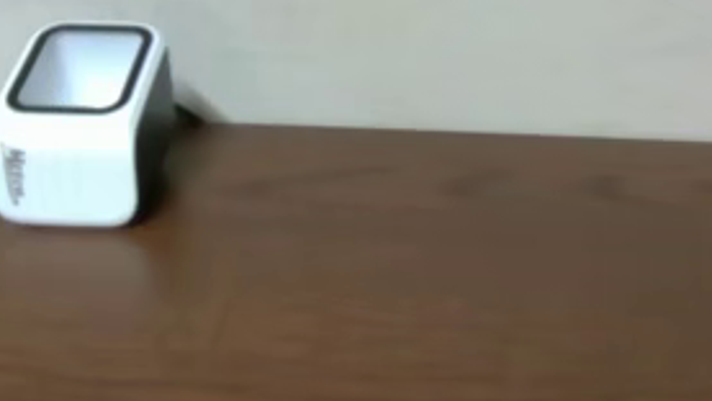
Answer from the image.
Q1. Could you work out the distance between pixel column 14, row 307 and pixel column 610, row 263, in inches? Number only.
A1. 12.3

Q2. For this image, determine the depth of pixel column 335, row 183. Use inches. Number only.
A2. 21.3

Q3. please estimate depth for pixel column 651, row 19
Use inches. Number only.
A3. 22.0

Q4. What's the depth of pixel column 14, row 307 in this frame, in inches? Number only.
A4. 16.6

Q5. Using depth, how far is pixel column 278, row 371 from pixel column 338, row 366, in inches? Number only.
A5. 1.0

